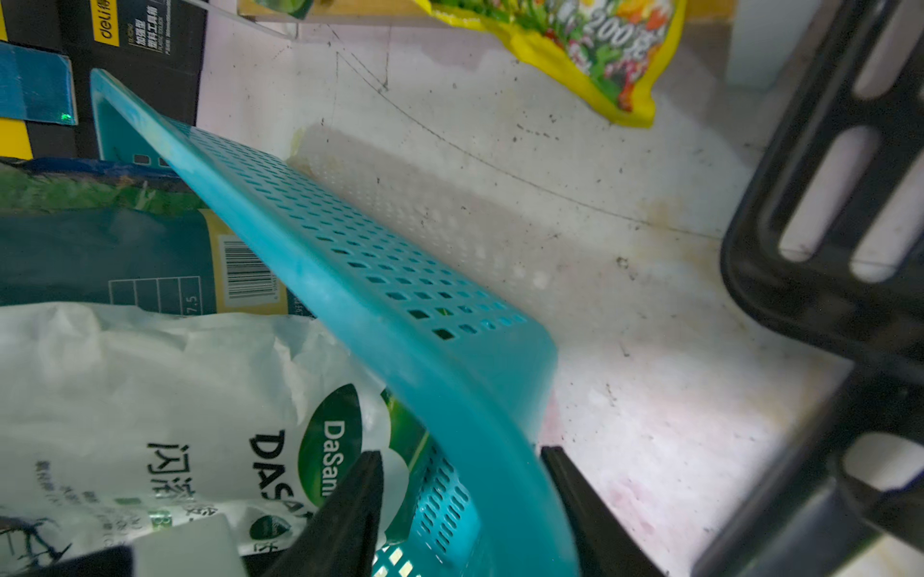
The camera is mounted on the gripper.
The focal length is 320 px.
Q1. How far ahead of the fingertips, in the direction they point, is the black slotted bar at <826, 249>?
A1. 2.6 centimeters.

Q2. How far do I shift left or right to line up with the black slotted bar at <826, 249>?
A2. Right by 10.6 centimeters.

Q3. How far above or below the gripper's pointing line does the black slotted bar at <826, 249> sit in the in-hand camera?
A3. Up by 5.4 centimeters.

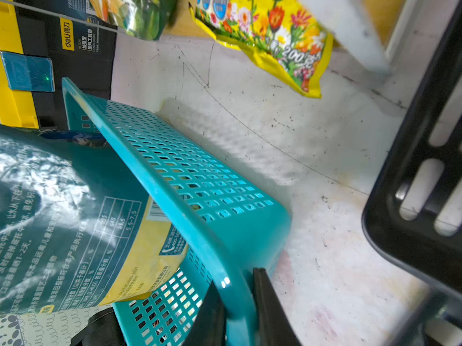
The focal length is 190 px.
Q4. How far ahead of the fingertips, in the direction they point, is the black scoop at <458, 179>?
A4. 2.3 centimeters.

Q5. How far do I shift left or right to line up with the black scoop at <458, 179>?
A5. Right by 11.0 centimeters.

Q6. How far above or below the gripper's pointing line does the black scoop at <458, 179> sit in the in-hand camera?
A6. Up by 4.0 centimeters.

